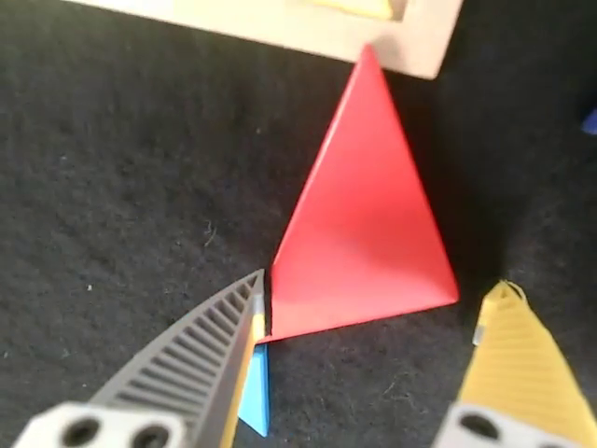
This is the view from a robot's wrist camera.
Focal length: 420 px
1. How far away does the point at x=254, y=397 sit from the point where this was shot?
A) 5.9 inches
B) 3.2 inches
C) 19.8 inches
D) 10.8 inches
A
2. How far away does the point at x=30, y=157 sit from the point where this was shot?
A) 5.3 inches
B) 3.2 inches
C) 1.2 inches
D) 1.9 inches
A
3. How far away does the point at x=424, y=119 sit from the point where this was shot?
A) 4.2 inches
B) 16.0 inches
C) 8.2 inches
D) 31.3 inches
A
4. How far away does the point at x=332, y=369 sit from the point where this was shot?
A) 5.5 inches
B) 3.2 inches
A
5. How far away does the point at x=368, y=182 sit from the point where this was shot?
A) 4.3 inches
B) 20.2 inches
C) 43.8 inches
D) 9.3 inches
A
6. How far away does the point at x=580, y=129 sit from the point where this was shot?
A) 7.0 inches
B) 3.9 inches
B
